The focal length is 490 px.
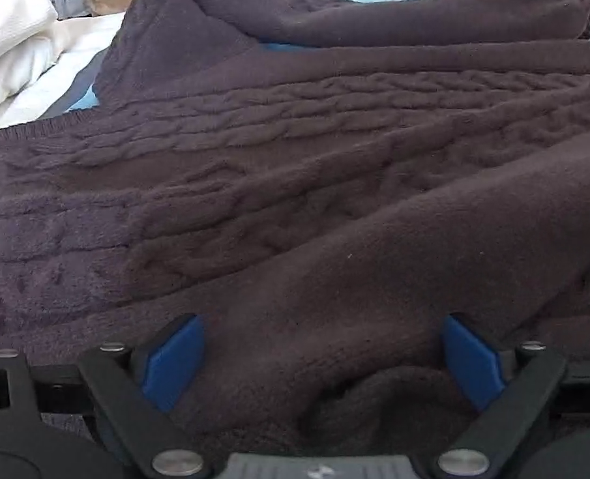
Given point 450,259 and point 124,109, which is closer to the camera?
point 450,259

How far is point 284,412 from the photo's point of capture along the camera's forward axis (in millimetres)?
141

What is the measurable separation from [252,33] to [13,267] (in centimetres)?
24.1

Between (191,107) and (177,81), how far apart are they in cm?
4.2

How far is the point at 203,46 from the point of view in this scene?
0.33 meters

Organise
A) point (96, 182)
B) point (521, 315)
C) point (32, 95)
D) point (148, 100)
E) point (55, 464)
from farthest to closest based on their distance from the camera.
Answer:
point (32, 95)
point (148, 100)
point (96, 182)
point (521, 315)
point (55, 464)

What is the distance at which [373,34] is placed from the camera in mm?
318

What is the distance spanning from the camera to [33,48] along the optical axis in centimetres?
39.3

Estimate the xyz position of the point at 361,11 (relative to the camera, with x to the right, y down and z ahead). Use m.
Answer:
(0.046, -0.160, 0.317)

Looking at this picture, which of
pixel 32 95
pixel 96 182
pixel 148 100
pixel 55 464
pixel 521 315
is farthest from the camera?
pixel 32 95

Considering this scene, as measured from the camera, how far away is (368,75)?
296 mm

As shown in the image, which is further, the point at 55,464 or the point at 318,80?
the point at 318,80

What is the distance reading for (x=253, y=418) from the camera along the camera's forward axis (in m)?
0.14

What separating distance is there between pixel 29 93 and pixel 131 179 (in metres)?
0.23

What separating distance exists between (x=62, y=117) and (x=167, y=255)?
0.608 feet

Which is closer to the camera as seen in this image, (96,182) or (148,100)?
(96,182)

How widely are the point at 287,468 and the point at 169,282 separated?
4.78 inches

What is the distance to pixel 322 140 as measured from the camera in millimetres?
252

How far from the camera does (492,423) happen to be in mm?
72

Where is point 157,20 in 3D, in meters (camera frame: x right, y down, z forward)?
(-0.104, -0.162, 0.330)

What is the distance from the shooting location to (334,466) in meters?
0.06

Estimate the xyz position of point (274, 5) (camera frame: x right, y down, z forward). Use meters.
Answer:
(-0.016, -0.170, 0.329)

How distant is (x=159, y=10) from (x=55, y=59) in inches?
6.42
